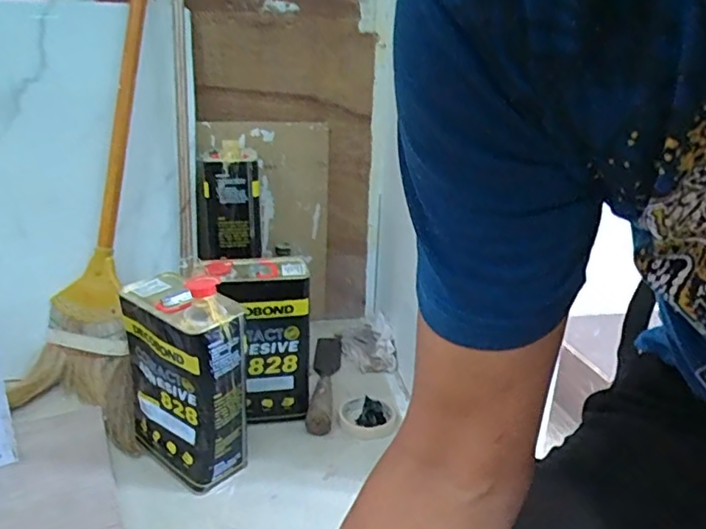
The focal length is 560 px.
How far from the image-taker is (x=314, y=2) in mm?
997

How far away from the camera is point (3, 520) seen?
0.666 metres

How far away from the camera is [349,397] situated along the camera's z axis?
3.057 ft

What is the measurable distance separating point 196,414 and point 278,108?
59.2cm

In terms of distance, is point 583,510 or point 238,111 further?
point 238,111

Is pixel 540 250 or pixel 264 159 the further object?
pixel 264 159

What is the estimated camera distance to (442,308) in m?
0.273

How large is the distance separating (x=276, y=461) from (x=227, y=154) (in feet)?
1.556

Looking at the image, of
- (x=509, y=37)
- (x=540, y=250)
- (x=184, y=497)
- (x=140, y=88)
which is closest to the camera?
(x=509, y=37)

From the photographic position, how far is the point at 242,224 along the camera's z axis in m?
0.920

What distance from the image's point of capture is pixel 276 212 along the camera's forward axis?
3.597 ft

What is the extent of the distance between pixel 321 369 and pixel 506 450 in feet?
2.422

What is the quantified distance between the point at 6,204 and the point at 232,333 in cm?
77.2

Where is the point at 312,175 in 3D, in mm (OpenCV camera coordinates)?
(-80, -173, 1096)

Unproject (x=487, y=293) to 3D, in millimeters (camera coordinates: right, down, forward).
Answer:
(62, 13, 260)

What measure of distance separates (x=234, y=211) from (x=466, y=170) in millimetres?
714

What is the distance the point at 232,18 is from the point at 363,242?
49.8 centimetres

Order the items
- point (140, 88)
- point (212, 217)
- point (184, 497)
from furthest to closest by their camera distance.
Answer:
point (212, 217) > point (140, 88) > point (184, 497)

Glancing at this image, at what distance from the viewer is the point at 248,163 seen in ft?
2.897

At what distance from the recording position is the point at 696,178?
8.21 inches

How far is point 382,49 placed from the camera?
997 mm

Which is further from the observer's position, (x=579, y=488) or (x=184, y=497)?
(x=184, y=497)

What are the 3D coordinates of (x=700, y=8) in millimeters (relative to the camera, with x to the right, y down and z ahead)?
(107, -79, 174)
